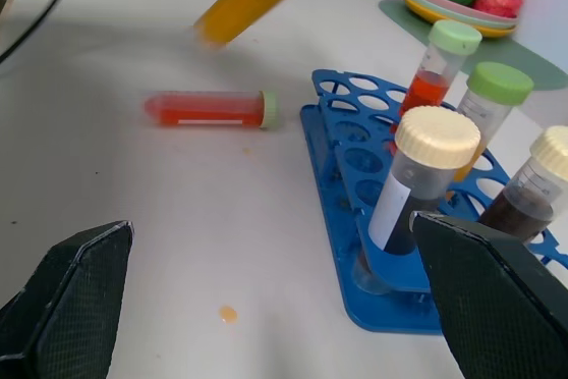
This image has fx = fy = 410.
How broad is the cream cap @ (438, 138)? Report lengths in centimetres. 3.3
At what distance from the camera does the green cap @ (494, 82) appear? Report lengths in centimetres. 23.2
The cream cap @ (438, 138) is how far from the camera? Report lengths in centimetres. 17.0
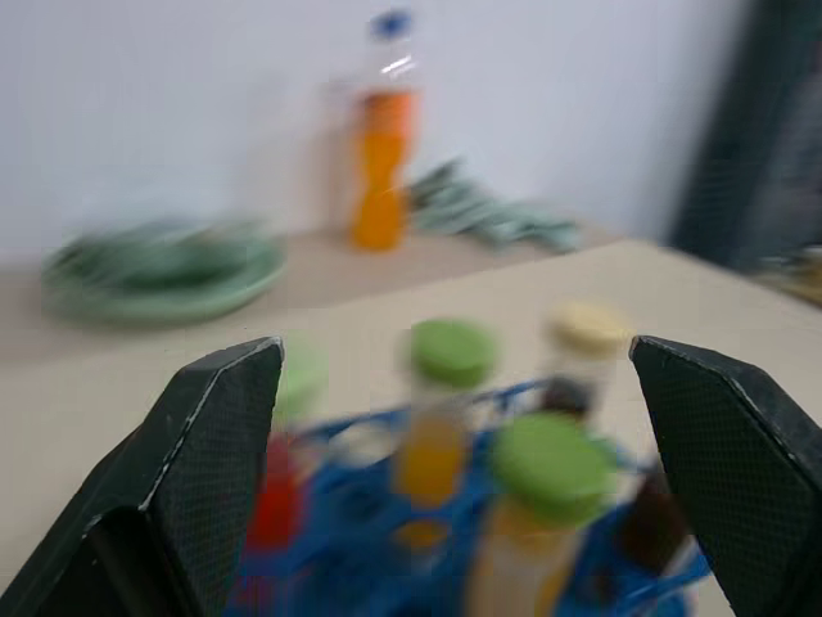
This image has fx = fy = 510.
How broad is the green cap @ (546, 463)? Report lengths in centimetres. 3.4
At what distance from the camera does the green cap @ (546, 463) appear? Report lengths in centimetres. 13.7
